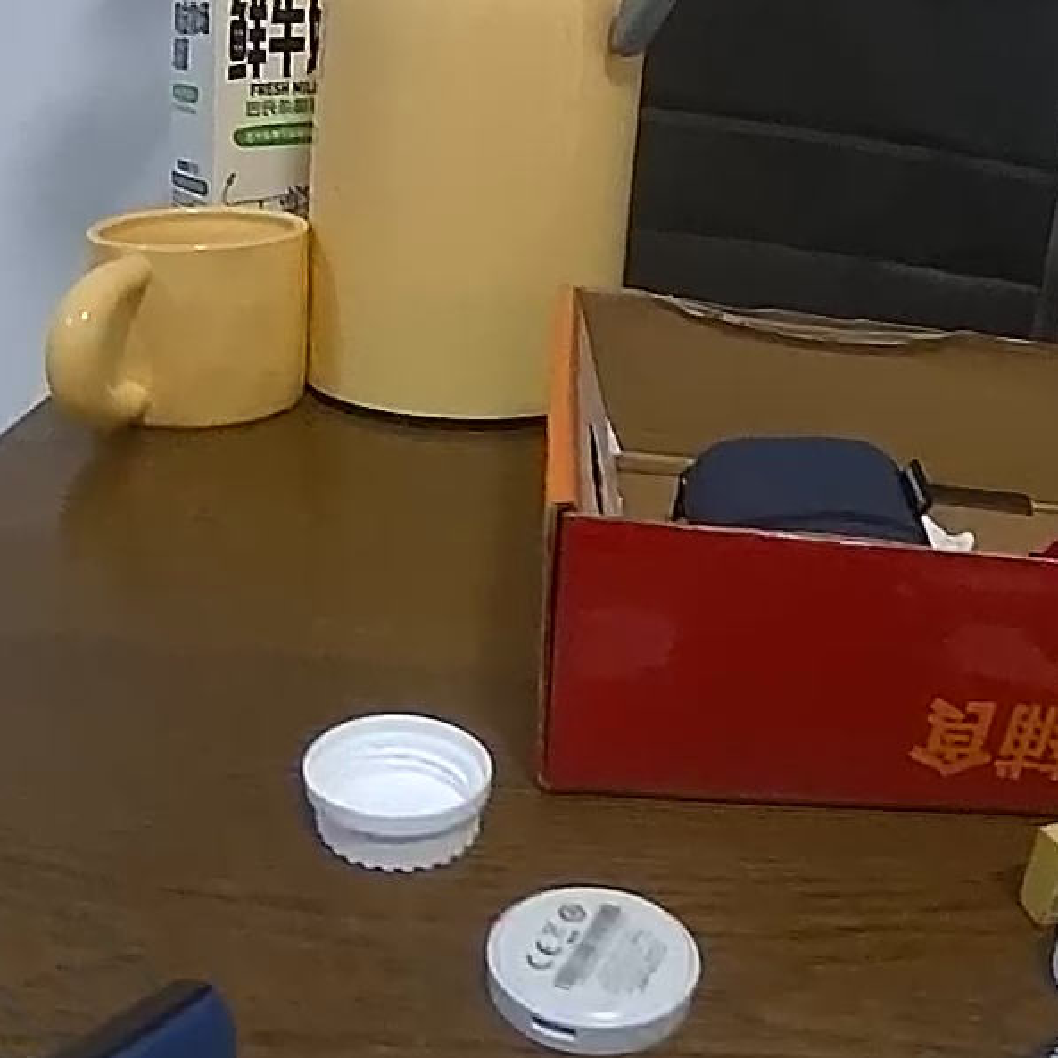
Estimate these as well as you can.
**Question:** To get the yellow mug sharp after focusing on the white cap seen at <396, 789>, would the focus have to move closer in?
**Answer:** no

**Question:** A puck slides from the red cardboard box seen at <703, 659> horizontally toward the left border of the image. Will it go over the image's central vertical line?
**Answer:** yes

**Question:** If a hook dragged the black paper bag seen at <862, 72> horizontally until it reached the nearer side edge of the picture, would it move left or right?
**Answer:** right

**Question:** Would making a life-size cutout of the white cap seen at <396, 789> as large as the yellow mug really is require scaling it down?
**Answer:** no

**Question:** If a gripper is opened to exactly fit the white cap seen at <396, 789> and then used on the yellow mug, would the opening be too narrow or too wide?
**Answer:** too narrow

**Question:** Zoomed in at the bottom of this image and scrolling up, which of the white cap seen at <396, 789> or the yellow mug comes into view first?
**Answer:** the white cap

